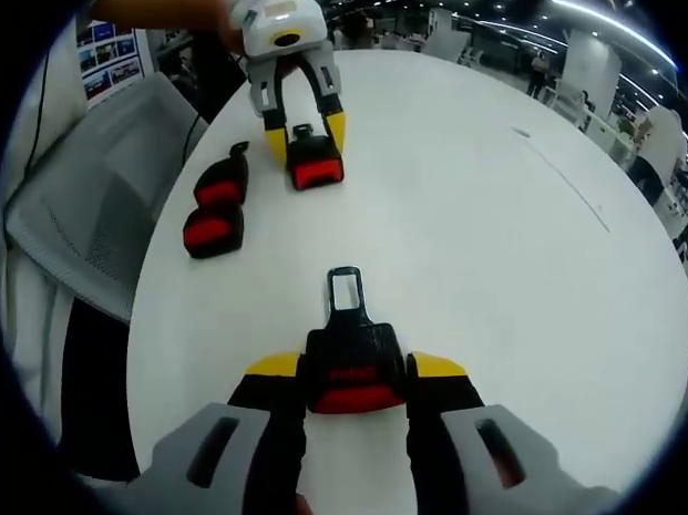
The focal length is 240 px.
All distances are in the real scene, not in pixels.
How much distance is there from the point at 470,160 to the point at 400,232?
0.614ft

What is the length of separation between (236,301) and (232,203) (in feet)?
0.294

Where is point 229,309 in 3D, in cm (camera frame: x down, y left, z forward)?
(3.8, 8.3, 15.4)

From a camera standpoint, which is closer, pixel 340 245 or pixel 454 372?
pixel 454 372

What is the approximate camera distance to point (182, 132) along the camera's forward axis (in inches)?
13.50

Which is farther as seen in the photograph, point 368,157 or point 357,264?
point 368,157

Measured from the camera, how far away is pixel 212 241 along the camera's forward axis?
16.7 centimetres

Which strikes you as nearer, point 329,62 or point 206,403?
point 206,403

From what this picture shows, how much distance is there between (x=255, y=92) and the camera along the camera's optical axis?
0.602ft

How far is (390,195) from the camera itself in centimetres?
22.1

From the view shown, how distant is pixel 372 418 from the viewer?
10.9 centimetres

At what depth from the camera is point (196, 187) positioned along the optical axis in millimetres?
185

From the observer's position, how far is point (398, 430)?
0.340 feet

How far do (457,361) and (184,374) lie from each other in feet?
0.607

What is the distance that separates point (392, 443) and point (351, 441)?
0.076 feet

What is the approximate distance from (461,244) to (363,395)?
14.6 cm

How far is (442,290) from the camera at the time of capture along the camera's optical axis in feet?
0.516

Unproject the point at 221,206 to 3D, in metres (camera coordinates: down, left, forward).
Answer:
(-0.043, 0.105, 0.177)

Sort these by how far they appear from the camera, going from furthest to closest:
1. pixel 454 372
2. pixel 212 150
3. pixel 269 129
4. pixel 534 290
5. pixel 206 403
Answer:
pixel 212 150, pixel 269 129, pixel 534 290, pixel 206 403, pixel 454 372

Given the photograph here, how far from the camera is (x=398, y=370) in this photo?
0.341 feet

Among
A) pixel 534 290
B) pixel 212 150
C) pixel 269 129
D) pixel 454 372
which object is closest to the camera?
pixel 454 372

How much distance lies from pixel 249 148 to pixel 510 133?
1.565 ft

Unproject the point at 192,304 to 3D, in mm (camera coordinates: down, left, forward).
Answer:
(37, 121, 156)
